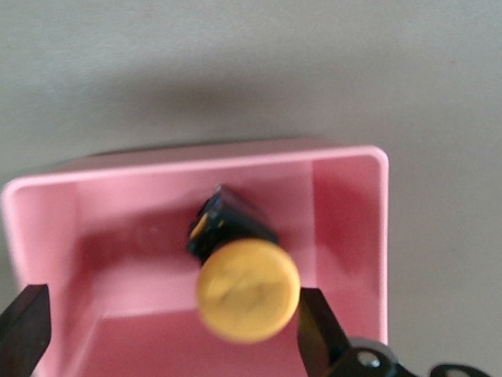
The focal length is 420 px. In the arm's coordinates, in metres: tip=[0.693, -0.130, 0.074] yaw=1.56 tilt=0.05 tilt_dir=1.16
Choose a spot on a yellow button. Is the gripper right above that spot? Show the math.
Yellow button: at (248, 287)
Where the gripper would land: (179, 233)
Error right in the picture ≈ 0.026 m
Error up in the picture ≈ 0.007 m, after correcting for the viewing angle (in raw pixels, the point is below the landing spot)
Picture right, in the arm's axes = (cos(yaw), sin(yaw)) = (cos(1.56), sin(1.56)) = (0.011, 1.000)
Picture up, in the arm's axes = (-sin(yaw), cos(yaw)) = (-1.000, 0.011)
Move = error right · picture right + error up · picture up = 0.026 · (0.011, 1.000) + 0.007 · (-1.000, 0.011) = (-0.007, 0.026) m
New position = tip + move = (0.693, -0.130) + (-0.007, 0.026) = (0.686, -0.104) m
Distance to move = √((-0.007)² + 0.026²) = 0.027 m
Lined up (within 0.02 m)? 0.027 ≥ 0.02, so no
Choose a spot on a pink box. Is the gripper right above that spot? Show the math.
Pink box: at (97, 227)
Where the gripper would land: (179, 233)
Error right in the picture ≈ -0.045 m
Error up in the picture ≈ 0.005 m
Picture right, in the arm's axes = (cos(yaw), sin(yaw)) = (cos(1.56), sin(1.56)) = (0.011, 1.000)
Picture up, in the arm's axes = (-sin(yaw), cos(yaw)) = (-1.000, 0.011)
Move = error right · picture right + error up · picture up = -0.045 · (0.011, 1.000) + 0.005 · (-1.000, 0.011) = (-0.005, -0.045) m
New position = tip + move = (0.693, -0.130) + (-0.005, -0.045) = (0.688, -0.175) m
Distance to move = √((-0.005)² + (-0.045)²) = 0.045 m
Lined up (within 0.02 m)? 0.045 ≥ 0.02, so no
